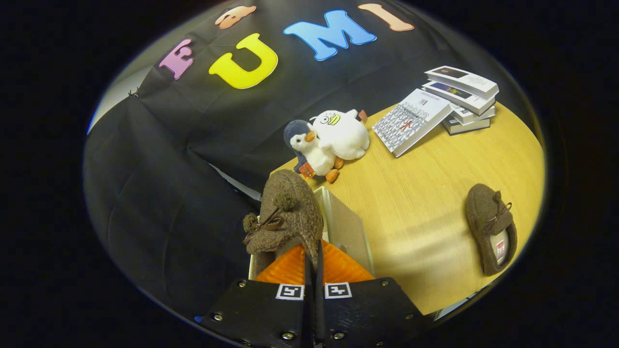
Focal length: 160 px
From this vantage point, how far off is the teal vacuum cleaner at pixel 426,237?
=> Can't see any teal vacuum cleaner
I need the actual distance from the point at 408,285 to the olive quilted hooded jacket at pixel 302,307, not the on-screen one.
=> Can't see any olive quilted hooded jacket
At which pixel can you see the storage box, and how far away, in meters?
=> 346,227, 0.265 m
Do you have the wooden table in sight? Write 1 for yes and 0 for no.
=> 1
